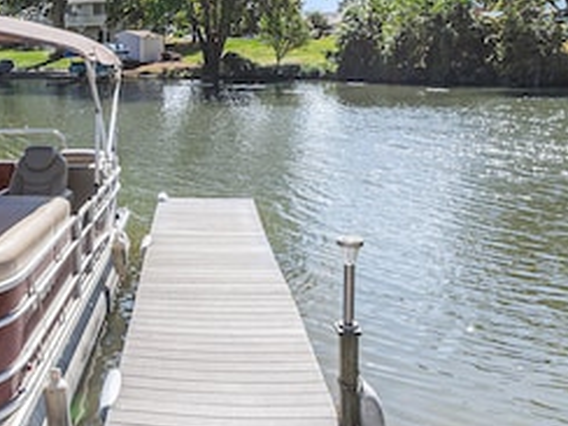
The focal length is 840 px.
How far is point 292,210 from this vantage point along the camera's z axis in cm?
1507

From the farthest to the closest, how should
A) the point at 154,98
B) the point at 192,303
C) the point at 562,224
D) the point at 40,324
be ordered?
the point at 154,98 > the point at 562,224 > the point at 192,303 > the point at 40,324

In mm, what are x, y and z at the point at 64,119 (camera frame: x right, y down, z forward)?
(-7436, -3113, 27574)

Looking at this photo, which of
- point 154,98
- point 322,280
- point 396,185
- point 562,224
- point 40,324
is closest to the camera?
point 40,324

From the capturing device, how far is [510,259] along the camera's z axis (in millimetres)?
12426

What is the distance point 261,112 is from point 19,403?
26785 mm

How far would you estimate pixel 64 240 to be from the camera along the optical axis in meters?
6.34

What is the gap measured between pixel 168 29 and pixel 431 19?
25.8 metres

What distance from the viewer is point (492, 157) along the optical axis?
2158 centimetres

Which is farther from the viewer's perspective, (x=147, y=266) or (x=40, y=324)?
(x=147, y=266)

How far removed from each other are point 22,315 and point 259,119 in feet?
79.4

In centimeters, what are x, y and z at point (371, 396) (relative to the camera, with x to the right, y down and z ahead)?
(52, 114, 565)

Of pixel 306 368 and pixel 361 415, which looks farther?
pixel 306 368

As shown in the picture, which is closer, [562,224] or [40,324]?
[40,324]

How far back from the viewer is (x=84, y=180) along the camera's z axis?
9029 mm

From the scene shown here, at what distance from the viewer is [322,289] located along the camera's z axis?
10.6 metres

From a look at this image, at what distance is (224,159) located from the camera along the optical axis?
20.3 metres

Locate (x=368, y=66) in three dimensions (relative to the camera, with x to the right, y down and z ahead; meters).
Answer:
(4.70, -8.38, 48.48)

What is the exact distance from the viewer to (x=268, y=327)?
7.77 metres

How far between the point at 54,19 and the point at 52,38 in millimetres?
46209

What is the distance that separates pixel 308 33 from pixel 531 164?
32.1 metres

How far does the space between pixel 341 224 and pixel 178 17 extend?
121 feet

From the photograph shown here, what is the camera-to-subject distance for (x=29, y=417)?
4.78 m
